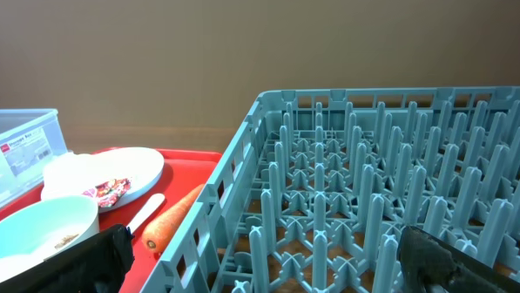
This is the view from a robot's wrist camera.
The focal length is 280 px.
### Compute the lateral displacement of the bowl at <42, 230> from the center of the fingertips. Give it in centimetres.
Left by 28.0 cm.

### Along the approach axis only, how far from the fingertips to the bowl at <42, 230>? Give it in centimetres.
19.6 cm.

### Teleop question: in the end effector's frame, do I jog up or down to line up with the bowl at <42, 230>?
Down.

